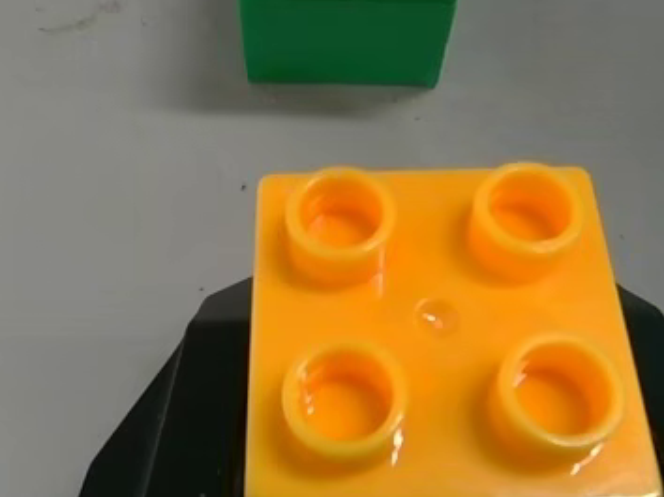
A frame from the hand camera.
Where along the depth axis is the point at (137, 51), counting from the camera?
=> about 0.123 m
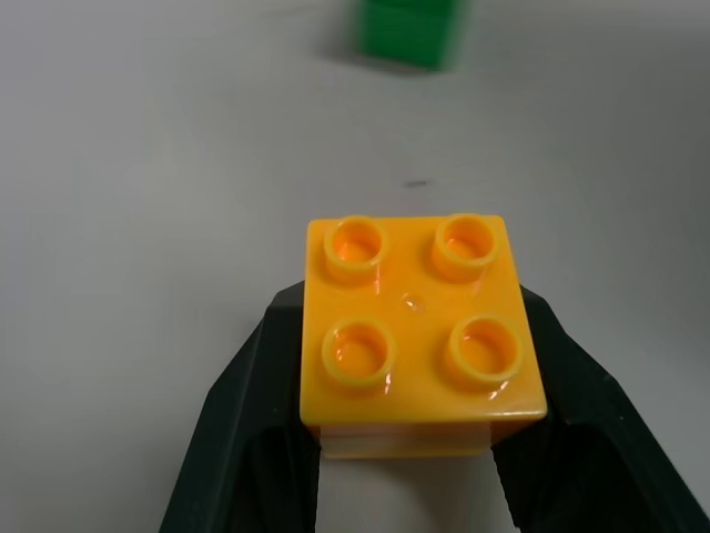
Where along the depth axis is the point at (412, 288), counting from the camera?
=> about 0.070 m
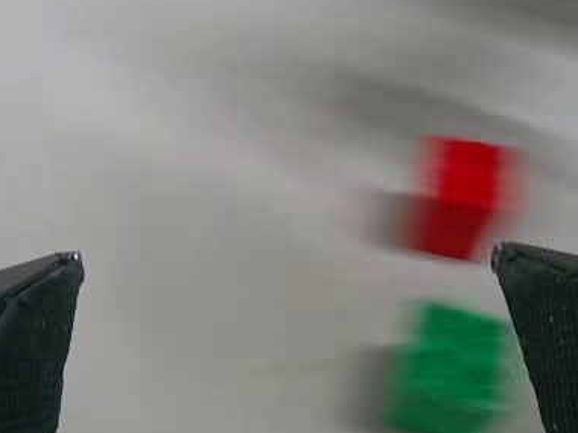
Where along the depth axis is the point at (14, 369), counting from the camera?
=> about 0.069 m
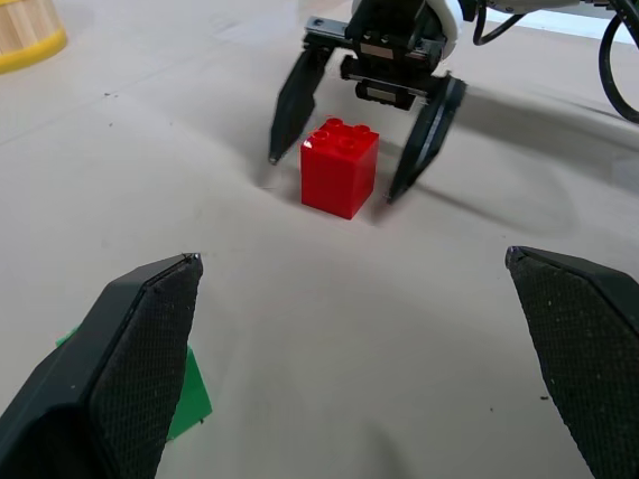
Where along the depth axis is the point at (363, 303), counting from the camera?
=> about 0.191 m
